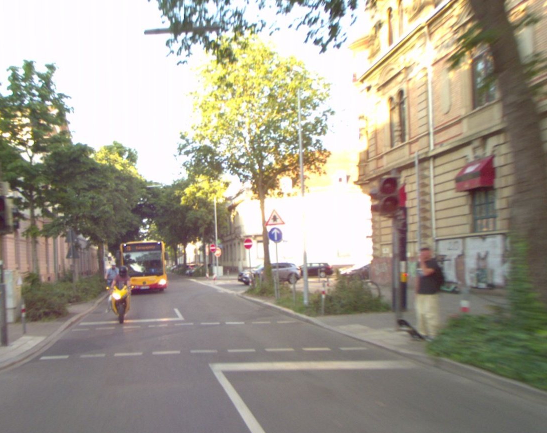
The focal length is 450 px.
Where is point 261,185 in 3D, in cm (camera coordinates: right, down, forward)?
(-91, -146, 2333)

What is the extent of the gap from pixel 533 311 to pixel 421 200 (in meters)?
13.3

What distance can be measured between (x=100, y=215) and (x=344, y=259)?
3163 centimetres

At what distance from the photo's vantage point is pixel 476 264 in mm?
16763

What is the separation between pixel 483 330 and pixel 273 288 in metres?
12.5

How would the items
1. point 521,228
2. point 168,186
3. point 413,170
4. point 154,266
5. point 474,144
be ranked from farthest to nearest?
point 168,186, point 154,266, point 413,170, point 474,144, point 521,228

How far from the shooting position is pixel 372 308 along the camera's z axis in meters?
13.8

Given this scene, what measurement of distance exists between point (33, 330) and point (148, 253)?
44.3 feet

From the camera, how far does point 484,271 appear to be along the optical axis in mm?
16350

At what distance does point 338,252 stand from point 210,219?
13545 mm

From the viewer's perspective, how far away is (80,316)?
14524 mm

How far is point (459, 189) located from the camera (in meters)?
17.0

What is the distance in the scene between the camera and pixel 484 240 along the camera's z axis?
1675 centimetres

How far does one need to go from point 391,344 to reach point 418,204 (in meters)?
10.5

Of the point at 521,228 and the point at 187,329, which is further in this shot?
the point at 187,329

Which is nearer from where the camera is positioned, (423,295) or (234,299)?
(423,295)

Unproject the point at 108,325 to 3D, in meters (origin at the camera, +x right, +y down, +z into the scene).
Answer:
(-5.02, 3.24, 12.68)

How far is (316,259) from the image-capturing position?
49.4 meters

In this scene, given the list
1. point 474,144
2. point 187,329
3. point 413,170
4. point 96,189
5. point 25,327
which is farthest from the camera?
point 96,189

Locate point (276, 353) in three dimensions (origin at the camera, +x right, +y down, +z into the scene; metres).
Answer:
(-0.02, 2.60, 8.65)

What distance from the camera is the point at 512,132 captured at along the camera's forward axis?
22.3 ft

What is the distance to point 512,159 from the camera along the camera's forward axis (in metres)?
6.75

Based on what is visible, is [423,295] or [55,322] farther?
[55,322]
